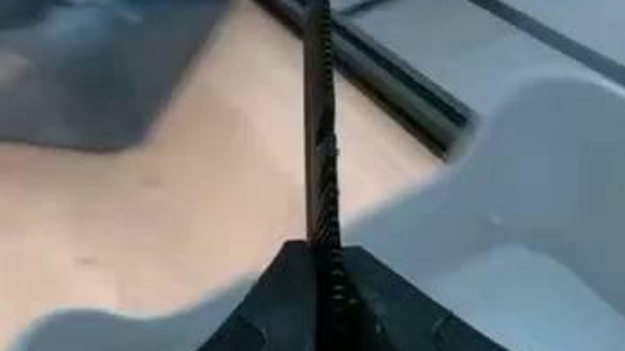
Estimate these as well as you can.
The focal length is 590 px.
### Quick one: depth of point [587, 324]?
8.5 inches

### need distance point [259, 46] to point [568, 315]
9.3 inches

### what is distance between point [123, 265] and point [44, 160]
3.9 inches

### Point [44, 160] or point [259, 46]: which one is nearer the camera?
point [44, 160]

### From where the camera stands, is point [107, 91] or point [568, 315] closer?
point [568, 315]

### Work out how far point [403, 216] is from the camera's viewpoint.
8.0 inches

